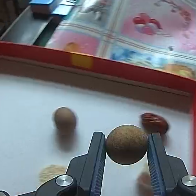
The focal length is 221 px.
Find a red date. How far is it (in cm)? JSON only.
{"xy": [154, 122], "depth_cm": 21.7}
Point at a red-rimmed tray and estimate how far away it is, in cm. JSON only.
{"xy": [91, 65], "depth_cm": 25.0}
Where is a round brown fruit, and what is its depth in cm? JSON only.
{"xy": [126, 144], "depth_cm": 11.3}
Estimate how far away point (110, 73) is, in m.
0.255
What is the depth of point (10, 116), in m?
0.212
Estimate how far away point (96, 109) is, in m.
0.233
